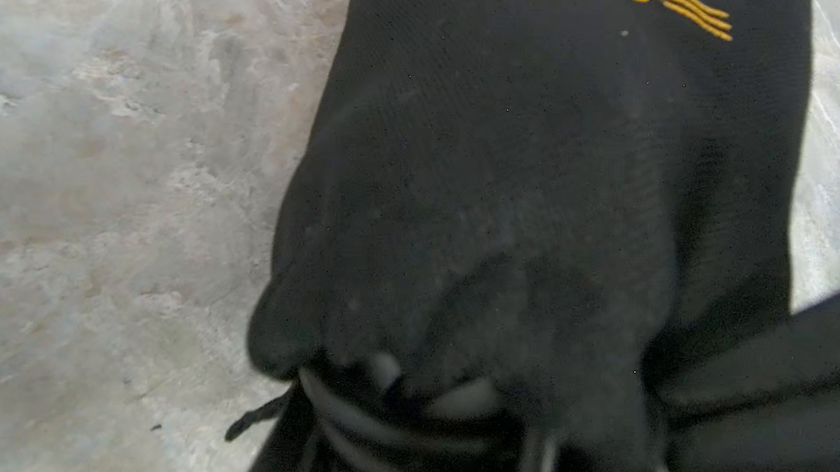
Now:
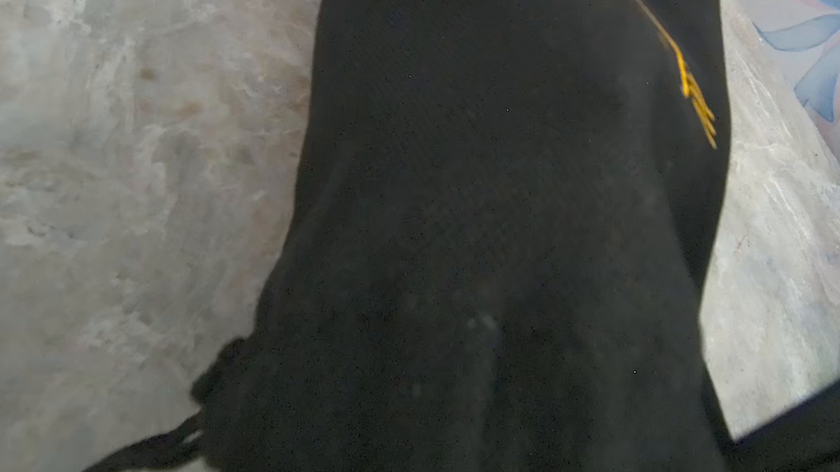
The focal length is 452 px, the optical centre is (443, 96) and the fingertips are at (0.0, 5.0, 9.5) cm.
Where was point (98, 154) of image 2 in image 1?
[169, 52]
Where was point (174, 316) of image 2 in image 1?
[233, 172]
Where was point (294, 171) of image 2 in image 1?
[322, 68]
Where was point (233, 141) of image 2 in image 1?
[270, 44]
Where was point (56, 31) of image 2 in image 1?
out of view
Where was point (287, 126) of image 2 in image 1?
[314, 33]
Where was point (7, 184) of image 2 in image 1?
[108, 73]
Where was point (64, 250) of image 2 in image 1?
[151, 121]
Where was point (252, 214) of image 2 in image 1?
[289, 101]
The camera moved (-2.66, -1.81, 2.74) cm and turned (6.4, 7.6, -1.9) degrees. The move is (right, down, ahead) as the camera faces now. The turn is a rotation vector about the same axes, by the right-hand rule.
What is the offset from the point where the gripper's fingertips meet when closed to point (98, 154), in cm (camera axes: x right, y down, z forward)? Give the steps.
Match in image 1: (169, 52)
Lens distortion: small, but non-square pixels can throw off triangulation
Depth ≈ 14.1 cm
Right of the camera = (x − centre x) × depth ÷ focal length = (98 − 443) × 14.1 ÷ 452 = -10.8 cm
Down from the camera = (y − centre y) × depth ÷ focal length = (154 − 96) × 14.1 ÷ 452 = 1.8 cm
From the fingertips = (right, down, depth) − fingertips = (-10.8, 1.8, 14.1) − (0.0, 5.0, 9.5) = (-10.8, -3.2, 4.6) cm
Between the fingers? no
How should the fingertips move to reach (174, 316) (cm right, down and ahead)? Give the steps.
Match in image 1: (233, 172)
Lens distortion: small, but non-square pixels can throw off triangulation
Depth ≈ 13.7 cm
Right of the camera ≈ -8.2 cm
Down from the camera ≈ 6.2 cm
From the fingertips = (right, down, depth) − fingertips = (-8.2, 6.2, 13.7) − (0.0, 5.0, 9.5) = (-8.2, 1.2, 4.2) cm
Between the fingers? no
